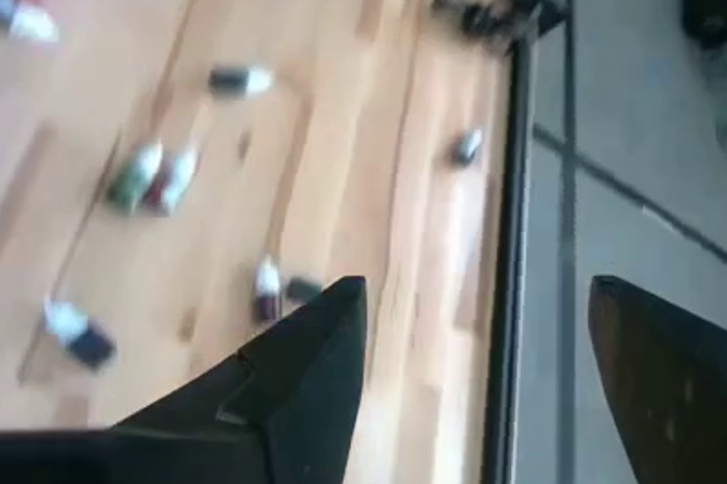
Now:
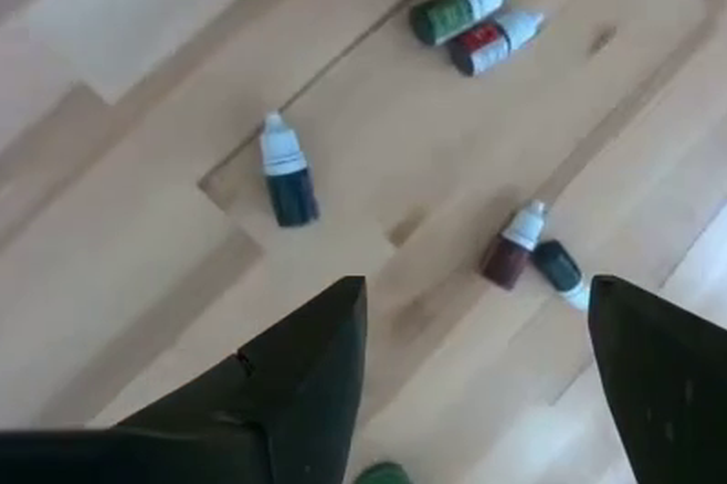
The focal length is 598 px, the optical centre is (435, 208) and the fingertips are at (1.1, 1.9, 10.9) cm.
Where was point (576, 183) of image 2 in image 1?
[285, 235]
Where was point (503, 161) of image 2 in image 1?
[226, 249]
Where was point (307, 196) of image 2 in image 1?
[103, 340]
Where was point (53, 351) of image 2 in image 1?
out of view
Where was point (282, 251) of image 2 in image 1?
[105, 390]
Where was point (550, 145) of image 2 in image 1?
[252, 223]
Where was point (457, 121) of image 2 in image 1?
[179, 242]
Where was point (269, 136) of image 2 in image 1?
[53, 316]
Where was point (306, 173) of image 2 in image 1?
[94, 326]
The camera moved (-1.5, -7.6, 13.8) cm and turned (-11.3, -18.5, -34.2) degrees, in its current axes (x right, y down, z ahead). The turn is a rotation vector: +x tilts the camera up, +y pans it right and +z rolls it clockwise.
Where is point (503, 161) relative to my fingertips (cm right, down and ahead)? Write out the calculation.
In image 1: (226, 249)
Lens distortion: small
With the camera's turn undone = (226, 249) rotated by (11.3, 18.5, 34.2) degrees = (461, 72)
Parallax in y = 72 - 161 = -89 px
Pixels from centre = 72 - 208 = -136 px
Depth = (focal length × move down - pixels from centre × move ahead) / parallax = (598 × (-7.6) - (-136) × 13.8) / (-89) = (-4544.8 - (-1876.8)) / (-89) = -2668 / (-89) = 30.0 cm
Right of the camera = (x - centre x) × depth / focal length = (503 - 435) × 30.0 / 598 = 3.4 cm
Down from the camera = (y - centre y) × depth / focal length = (161 - 208) × 30.0 / 598 = -2.4 cm
Offset = (right, down, depth) - fingertips = (3.4, -2.4, 30.0) - (1.1, 1.9, 10.9) = (2.3, -4.3, 19.1) cm
Is that point where the fingertips would close? no
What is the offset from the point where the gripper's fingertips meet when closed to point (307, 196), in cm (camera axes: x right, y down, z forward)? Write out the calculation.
In image 1: (103, 340)
Lens distortion: small
With the camera's turn undone = (103, 340) rotated by (11.3, 18.5, 34.2) degrees = (332, 85)
Parallax in y = 85 - 196 = -111 px
Pixels from centre = 85 - 208 = -123 px
Depth = (focal length × move down - pixels from centre × move ahead) / parallax = (598 × (-7.6) - (-123) × 13.8) / (-111) = (-4544.8 - (-1697.4)) / (-111) = -2847.4 / (-111) = 25.7 cm
Right of the camera = (x - centre x) × depth / focal length = (307 - 435) × 25.7 / 598 = -5.5 cm
Down from the camera = (y - centre y) × depth / focal length = (196 - 208) × 25.7 / 598 = -0.5 cm
Offset = (right, down, depth) - fingertips = (-5.5, -0.5, 25.7) - (1.1, 1.9, 10.9) = (-6.6, -2.4, 14.8) cm
Is that point where the fingertips would close? no
